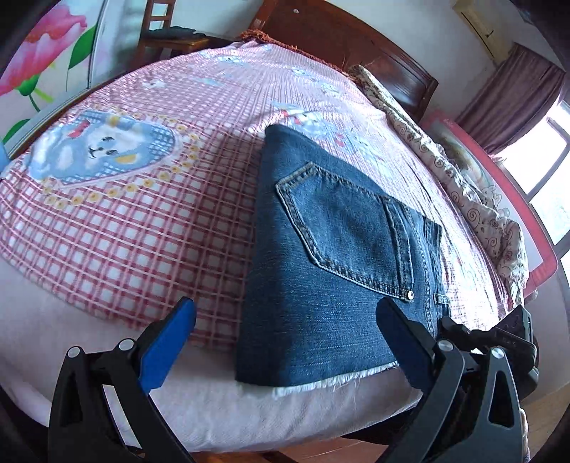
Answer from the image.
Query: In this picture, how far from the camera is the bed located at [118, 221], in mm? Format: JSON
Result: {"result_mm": 116}
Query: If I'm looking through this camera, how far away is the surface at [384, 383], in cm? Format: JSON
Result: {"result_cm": 14.6}
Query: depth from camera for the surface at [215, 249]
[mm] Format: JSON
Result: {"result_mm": 143}
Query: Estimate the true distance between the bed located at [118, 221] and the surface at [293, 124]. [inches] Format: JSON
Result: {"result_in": 11.6}
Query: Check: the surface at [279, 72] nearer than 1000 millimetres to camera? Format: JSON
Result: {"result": true}
